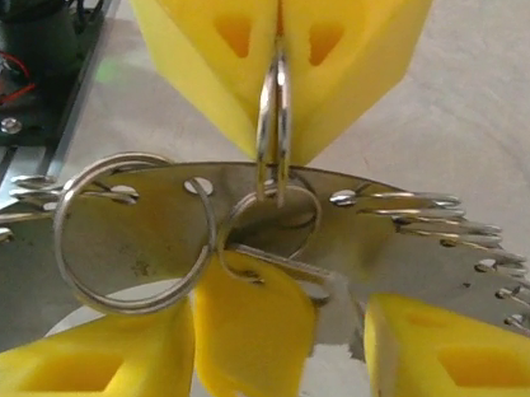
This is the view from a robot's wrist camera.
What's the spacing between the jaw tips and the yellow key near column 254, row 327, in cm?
Around 0.5 centimetres
